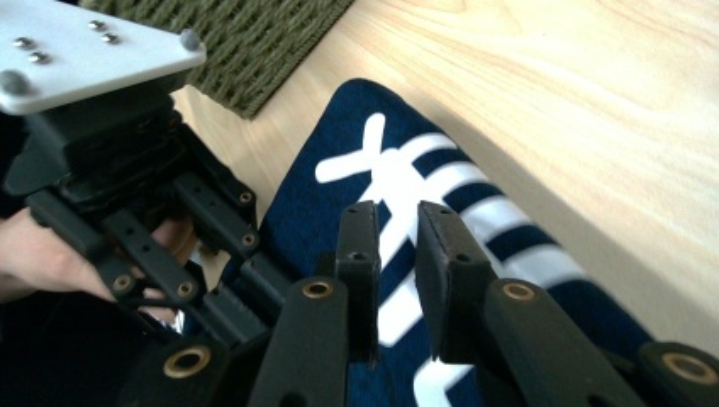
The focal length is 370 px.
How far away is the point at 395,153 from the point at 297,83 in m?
0.156

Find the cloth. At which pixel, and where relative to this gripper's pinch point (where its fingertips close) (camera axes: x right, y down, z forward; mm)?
(509, 255), offset (31, 7, -15)

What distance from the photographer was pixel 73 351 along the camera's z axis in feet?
1.118

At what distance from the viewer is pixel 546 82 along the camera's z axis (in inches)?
6.26

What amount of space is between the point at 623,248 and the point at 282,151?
200mm

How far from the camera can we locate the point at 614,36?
5.85 inches

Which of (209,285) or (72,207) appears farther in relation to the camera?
(209,285)

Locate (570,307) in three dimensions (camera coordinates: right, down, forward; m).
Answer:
(0.050, 0.025, 0.087)

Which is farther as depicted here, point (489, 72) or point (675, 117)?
point (489, 72)

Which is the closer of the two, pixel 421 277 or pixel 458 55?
pixel 421 277

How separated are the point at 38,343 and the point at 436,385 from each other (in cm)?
41.0

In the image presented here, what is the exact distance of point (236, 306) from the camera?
14.8 centimetres

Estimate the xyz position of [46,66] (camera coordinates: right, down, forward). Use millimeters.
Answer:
(-102, -45, 120)

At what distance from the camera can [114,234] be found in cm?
14.8

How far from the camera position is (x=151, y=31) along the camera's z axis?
13.7 cm

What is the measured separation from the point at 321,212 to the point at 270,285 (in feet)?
0.126

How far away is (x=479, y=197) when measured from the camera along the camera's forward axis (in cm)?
11.3

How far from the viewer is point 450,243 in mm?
79
